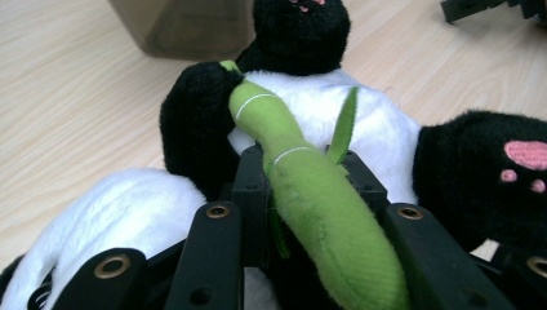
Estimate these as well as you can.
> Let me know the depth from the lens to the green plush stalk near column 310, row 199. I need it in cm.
7.0
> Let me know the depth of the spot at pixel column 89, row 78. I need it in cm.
28.2
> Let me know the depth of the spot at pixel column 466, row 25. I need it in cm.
31.7
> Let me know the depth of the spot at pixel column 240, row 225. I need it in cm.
6.9
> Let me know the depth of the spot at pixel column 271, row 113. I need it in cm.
9.8
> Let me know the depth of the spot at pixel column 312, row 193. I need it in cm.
7.1
